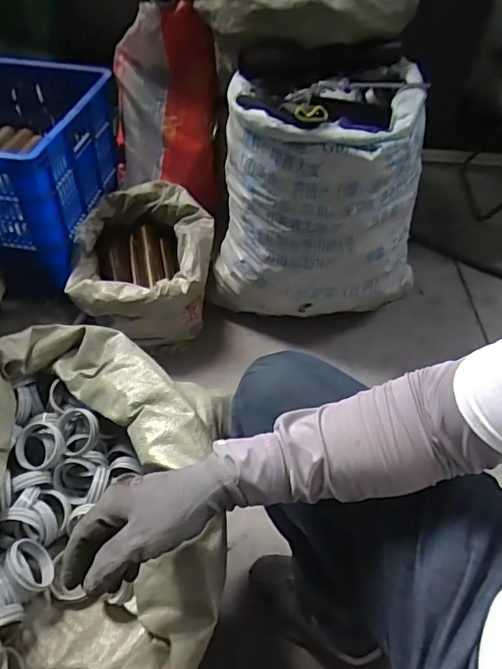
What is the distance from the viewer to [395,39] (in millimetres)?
1059

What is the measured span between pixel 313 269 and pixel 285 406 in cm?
56.0

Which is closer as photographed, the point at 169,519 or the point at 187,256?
the point at 169,519

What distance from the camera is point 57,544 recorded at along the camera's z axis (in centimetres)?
63.1

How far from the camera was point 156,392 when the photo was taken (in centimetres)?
62.5

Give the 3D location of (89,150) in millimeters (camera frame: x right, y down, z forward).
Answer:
(-405, -461, 1291)

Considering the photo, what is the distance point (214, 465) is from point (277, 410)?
0.408 ft

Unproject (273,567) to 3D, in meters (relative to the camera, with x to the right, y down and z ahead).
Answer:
(0.037, 0.382, 0.847)

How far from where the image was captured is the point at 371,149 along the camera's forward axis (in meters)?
0.89

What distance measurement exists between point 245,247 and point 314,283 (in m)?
0.17

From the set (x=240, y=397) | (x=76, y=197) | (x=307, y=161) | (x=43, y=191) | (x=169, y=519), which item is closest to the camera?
(x=169, y=519)

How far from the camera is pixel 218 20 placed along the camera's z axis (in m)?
0.98

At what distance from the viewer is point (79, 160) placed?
121.7cm

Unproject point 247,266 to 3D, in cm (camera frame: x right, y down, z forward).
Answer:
(-0.7, -14.8, 112.6)

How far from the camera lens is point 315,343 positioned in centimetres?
121.8

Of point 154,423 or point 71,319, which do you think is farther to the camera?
point 71,319

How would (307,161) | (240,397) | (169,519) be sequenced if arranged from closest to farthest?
(169,519)
(240,397)
(307,161)

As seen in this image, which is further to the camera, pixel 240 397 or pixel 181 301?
pixel 181 301

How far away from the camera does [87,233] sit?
119.9 centimetres

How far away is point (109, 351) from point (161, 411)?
0.413 feet

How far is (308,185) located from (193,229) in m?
0.35

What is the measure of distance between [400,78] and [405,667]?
95.3cm

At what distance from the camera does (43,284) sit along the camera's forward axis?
4.097ft
